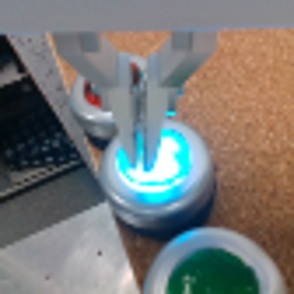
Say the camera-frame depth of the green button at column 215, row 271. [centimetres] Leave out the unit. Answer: 16.4
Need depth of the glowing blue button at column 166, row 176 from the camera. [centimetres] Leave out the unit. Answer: 19.9
